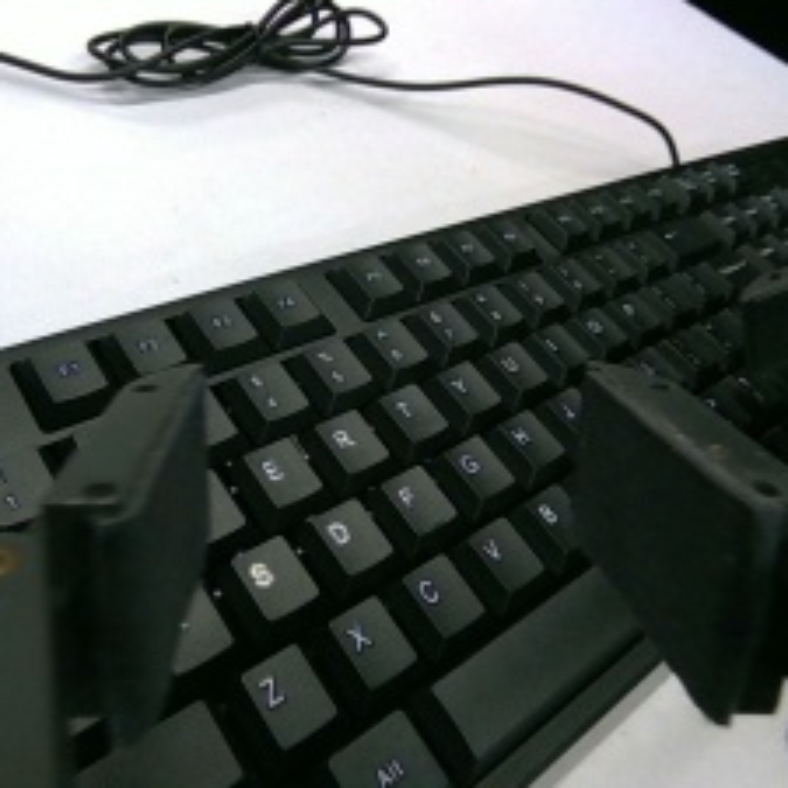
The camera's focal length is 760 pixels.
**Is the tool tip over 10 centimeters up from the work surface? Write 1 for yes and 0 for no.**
0

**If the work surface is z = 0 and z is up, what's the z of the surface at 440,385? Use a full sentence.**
Measured up from the work surface, the surface at 440,385 is at 2 centimeters.

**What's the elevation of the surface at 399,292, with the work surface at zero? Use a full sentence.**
Measured up from the work surface, the surface at 399,292 is at 2 centimeters.

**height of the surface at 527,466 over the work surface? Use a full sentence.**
Relative to the work surface, the height of the surface at 527,466 is 2 centimeters.

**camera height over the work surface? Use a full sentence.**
The camera is 15 centimeters above the work surface.

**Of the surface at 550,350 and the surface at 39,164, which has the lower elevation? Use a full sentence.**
Of the surface at 550,350 and the surface at 39,164, the surface at 39,164 is lower.

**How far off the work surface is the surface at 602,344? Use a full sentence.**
Relative to the work surface, the height of the surface at 602,344 is 2 centimeters.

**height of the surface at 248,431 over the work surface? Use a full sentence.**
Measured up from the work surface, the surface at 248,431 is at 2 centimeters.

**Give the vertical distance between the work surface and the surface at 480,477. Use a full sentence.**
Relative to the work surface, the height of the surface at 480,477 is 2 centimeters.

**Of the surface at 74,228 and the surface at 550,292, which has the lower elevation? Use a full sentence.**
Of the surface at 74,228 and the surface at 550,292, the surface at 74,228 is lower.

